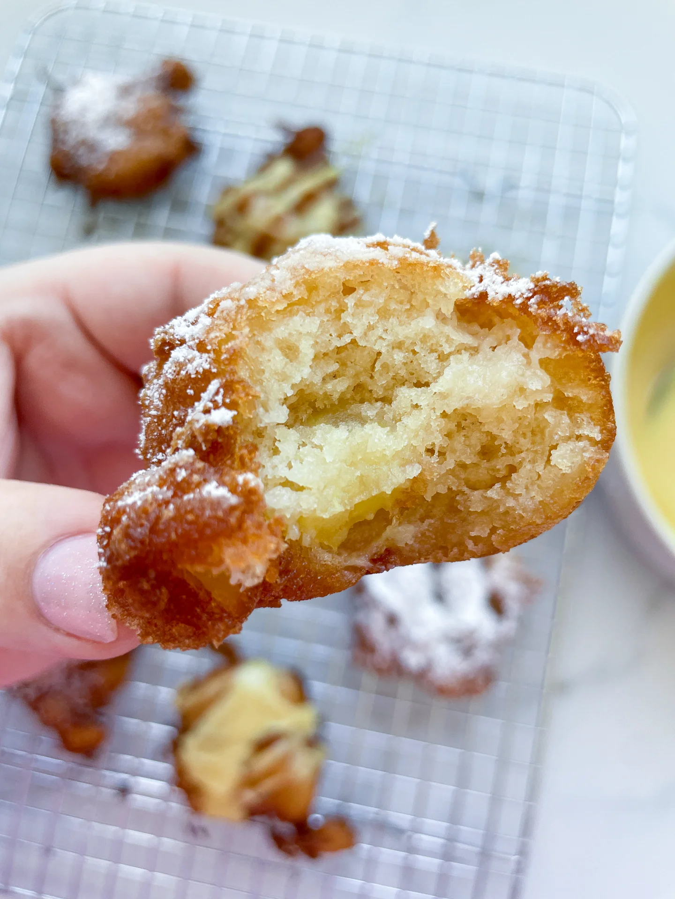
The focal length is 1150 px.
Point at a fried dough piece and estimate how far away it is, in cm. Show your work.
Position in the image: (351, 430)
Edges: (99, 541), (603, 326)
Apparent size = √((603 − 99)² + (541 − 326)²) = 548 px
Physical size ≈ 6.0 cm
Depth = focal length × physical size ÷ apparent size = 1150 × 6.0 ÷ 548 = 12.6 cm
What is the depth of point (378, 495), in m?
0.126
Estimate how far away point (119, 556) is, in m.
0.120
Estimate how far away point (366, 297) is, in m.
0.126
